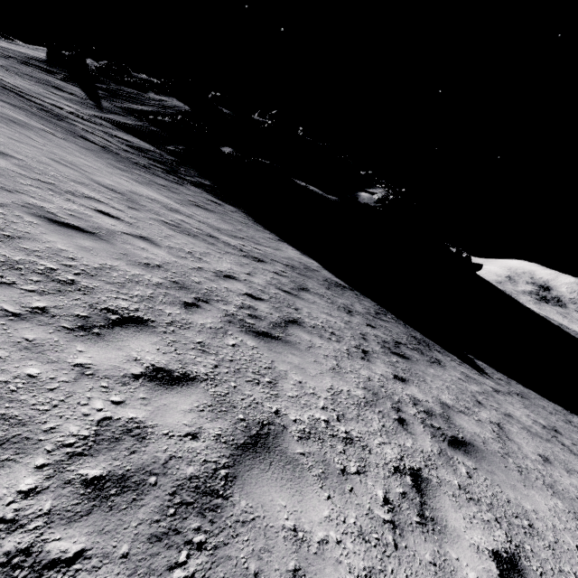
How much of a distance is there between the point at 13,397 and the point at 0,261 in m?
2.23

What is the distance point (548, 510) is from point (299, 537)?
17.0 feet

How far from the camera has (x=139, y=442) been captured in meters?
2.23

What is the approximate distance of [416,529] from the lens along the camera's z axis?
9.41ft

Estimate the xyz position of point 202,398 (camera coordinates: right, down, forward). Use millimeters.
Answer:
(-902, 1148, 3023)

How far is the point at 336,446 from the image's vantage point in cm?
343

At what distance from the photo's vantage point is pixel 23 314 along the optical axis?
111 inches

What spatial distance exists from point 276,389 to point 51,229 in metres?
4.54

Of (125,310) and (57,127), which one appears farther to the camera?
(57,127)

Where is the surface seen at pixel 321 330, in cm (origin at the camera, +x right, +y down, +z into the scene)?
(82, 108, 741)

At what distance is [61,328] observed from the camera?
2.91 meters

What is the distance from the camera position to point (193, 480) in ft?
7.11

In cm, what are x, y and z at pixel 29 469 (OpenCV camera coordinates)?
(-155, 108, 172)

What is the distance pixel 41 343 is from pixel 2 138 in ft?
31.1

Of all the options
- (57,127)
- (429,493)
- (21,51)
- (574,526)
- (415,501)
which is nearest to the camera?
(415,501)

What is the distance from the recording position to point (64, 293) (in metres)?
3.46

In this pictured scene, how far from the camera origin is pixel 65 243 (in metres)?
4.62

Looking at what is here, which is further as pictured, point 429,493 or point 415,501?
point 429,493

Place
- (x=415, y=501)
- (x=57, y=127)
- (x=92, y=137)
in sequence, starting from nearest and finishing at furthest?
(x=415, y=501)
(x=57, y=127)
(x=92, y=137)

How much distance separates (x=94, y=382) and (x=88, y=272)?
7.58 feet

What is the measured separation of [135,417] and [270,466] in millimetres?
1266

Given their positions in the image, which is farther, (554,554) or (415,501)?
(554,554)

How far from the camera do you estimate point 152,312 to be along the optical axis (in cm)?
407
